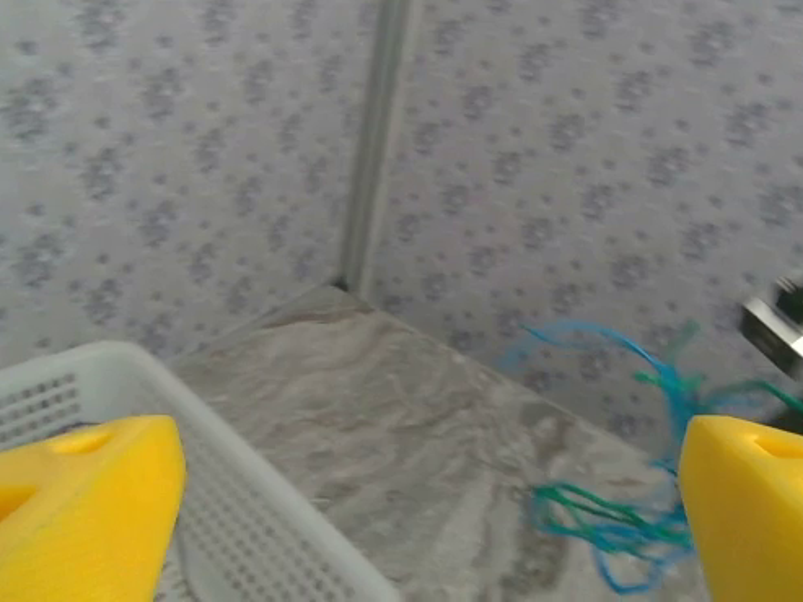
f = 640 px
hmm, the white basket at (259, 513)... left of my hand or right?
Left.
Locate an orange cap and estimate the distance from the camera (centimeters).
Not in the image.
